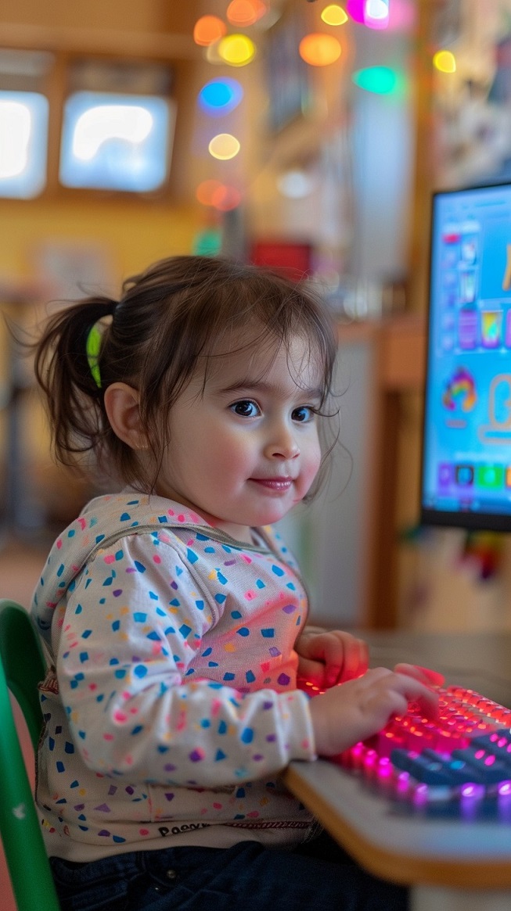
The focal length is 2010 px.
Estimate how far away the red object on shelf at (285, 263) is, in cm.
339.4
